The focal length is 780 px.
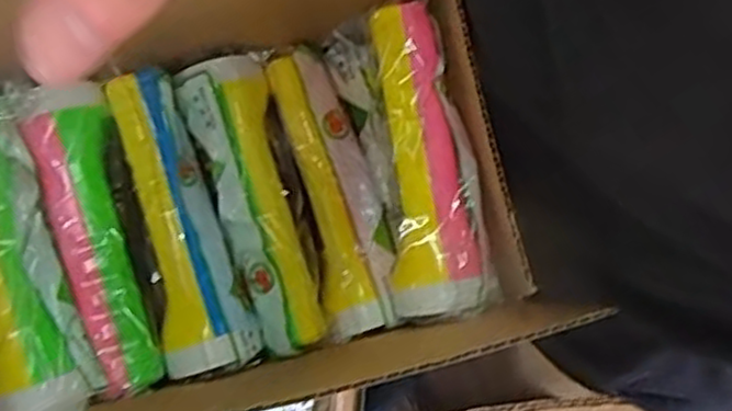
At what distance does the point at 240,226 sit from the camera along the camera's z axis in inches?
16.32

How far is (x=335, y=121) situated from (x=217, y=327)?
129 mm

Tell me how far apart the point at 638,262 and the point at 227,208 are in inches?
8.25

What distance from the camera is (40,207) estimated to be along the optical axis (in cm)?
38.9

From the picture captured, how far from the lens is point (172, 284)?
0.409m

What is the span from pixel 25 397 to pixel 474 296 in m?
0.223

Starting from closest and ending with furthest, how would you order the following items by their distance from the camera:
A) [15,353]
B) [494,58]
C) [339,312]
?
[494,58], [15,353], [339,312]

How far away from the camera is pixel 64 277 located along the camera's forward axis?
39.2cm

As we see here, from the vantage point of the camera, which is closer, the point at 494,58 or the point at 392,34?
the point at 494,58

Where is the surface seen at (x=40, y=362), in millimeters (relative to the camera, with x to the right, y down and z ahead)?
(-159, 77, 384)

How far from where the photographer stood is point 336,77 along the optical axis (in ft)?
1.493

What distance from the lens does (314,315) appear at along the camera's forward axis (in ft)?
1.355

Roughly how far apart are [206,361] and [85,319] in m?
0.064

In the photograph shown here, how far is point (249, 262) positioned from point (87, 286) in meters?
0.082

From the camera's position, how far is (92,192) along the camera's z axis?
403 mm

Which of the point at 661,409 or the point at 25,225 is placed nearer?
the point at 25,225

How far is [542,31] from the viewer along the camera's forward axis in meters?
0.268

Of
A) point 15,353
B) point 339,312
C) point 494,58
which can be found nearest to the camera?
point 494,58

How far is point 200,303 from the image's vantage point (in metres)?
0.411

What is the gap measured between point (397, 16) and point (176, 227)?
0.159 m

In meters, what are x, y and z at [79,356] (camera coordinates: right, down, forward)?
(-0.142, 0.075, 0.389)

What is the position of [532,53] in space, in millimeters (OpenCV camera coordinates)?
(60, -55, 278)

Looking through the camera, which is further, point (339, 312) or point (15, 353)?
point (339, 312)
